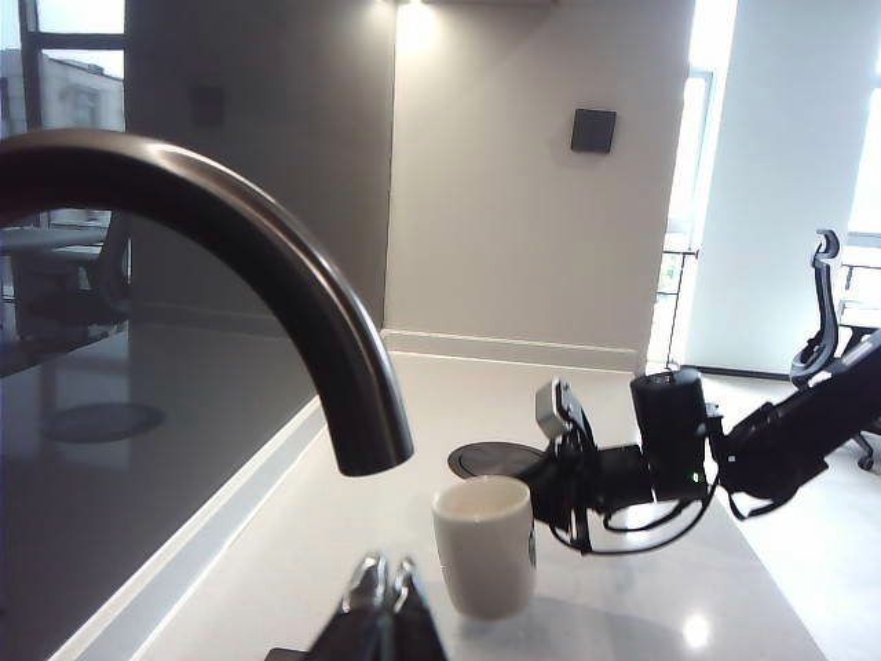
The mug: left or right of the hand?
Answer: right
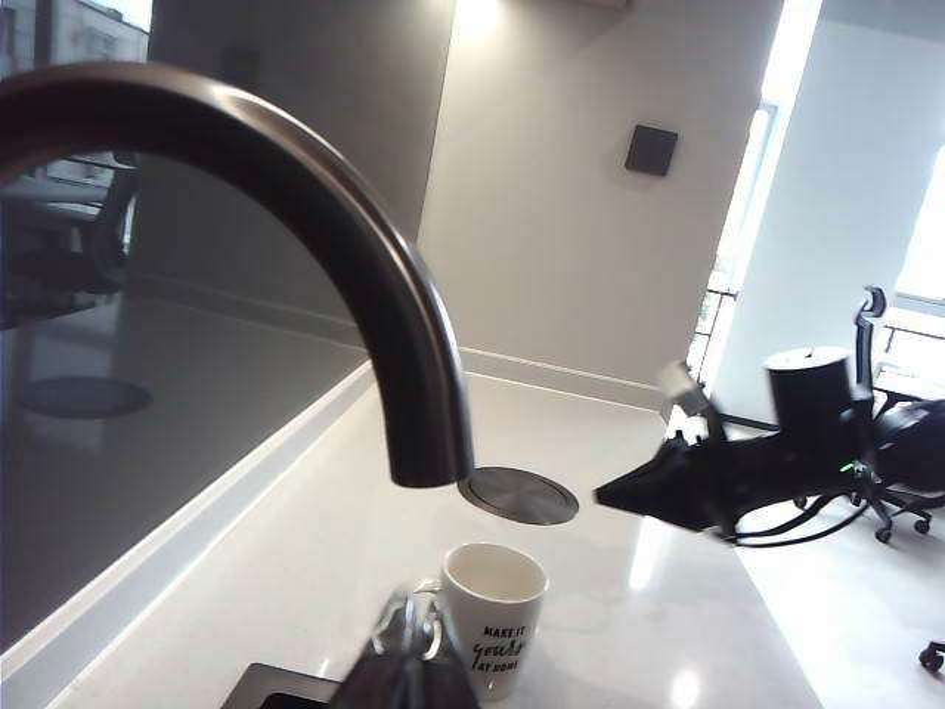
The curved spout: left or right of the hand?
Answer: left
